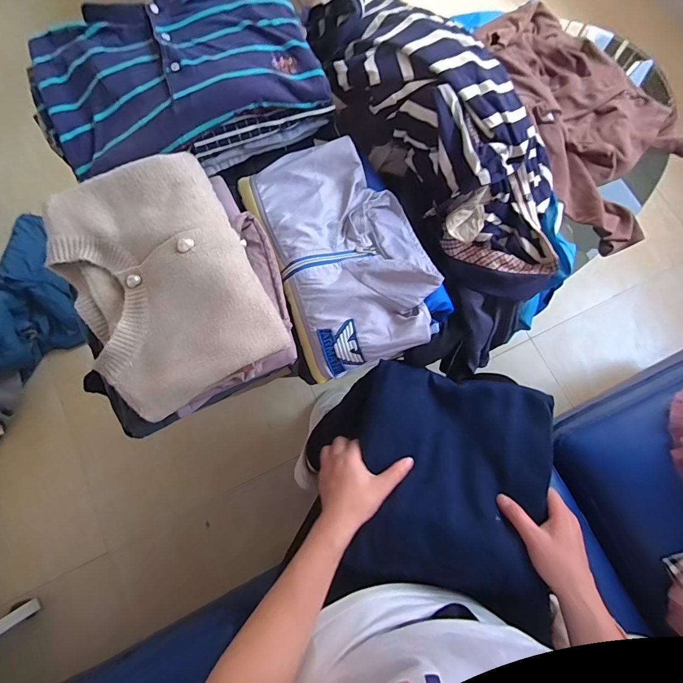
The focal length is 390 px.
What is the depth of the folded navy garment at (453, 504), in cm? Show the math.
Edge pixels: (503, 377), (505, 621)
Real size ~ 30.5 cm
Size in the image = sqrt((505 - 503)**2 + (621 - 377)**2) = 244 px
Distance = focal length * real size / size in the image = 390 * 30.5 / 244 = 48.8 cm
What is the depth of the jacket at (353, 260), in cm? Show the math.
Edge pixels: (309, 147), (389, 359)
Real size ~ 30.4 cm
Size in the image = sqrt((389 - 309)**2 + (359 - 147)**2) = 227 px
Distance = focal length * real size / size in the image = 390 * 30.4 / 227 = 52.2 cm
